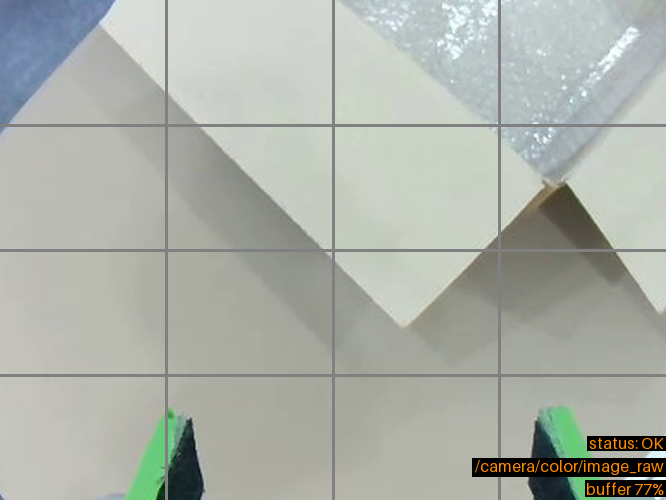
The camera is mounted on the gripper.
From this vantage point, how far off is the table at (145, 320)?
Around 46.5 cm.

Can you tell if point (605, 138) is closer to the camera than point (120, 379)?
Yes

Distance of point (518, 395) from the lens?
Its depth is about 42.5 cm.

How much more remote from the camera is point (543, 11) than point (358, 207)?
7.1 cm.

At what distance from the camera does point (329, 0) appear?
37.4 cm, roughly.

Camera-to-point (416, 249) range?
37.0 cm from the camera.

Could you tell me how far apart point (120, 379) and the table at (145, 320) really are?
Somewhere around 5.4 cm.

